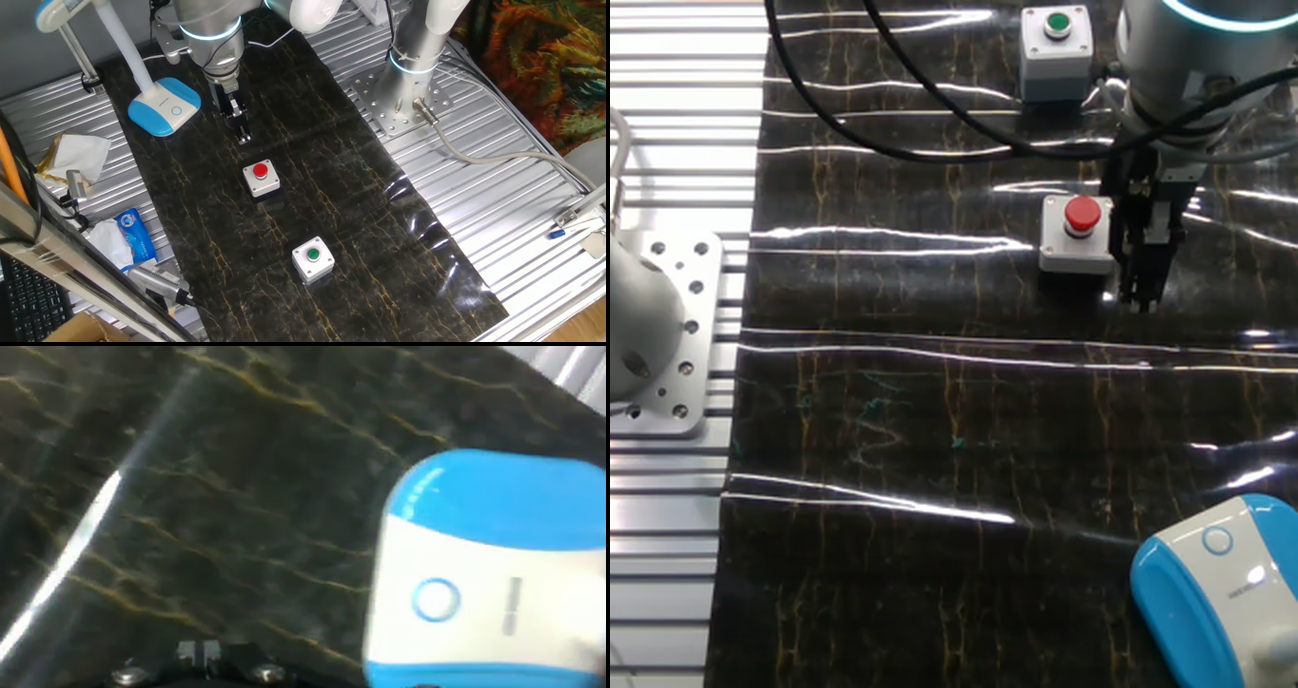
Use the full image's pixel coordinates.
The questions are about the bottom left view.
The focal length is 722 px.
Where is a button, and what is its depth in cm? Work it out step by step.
Pixel: (437, 599)
Endpoints: (413, 599), (459, 599)
Span in pixels = 459 - 413 = 46 px
Physical span: about 2.7 cm
Depth = focal length * physical span / span in pixels = 722 * 2.7 / 46 = 42.4 cm
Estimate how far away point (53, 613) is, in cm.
42.4
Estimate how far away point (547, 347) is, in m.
0.447
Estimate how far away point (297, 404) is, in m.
0.427
